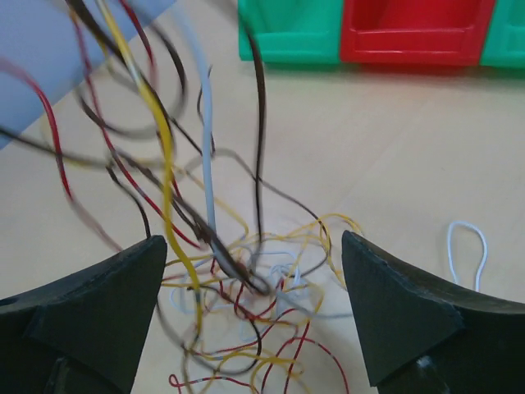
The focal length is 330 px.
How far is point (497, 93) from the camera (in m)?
0.28
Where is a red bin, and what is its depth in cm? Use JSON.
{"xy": [425, 32], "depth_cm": 27.6}
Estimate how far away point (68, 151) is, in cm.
44.5
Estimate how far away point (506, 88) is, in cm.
27.6
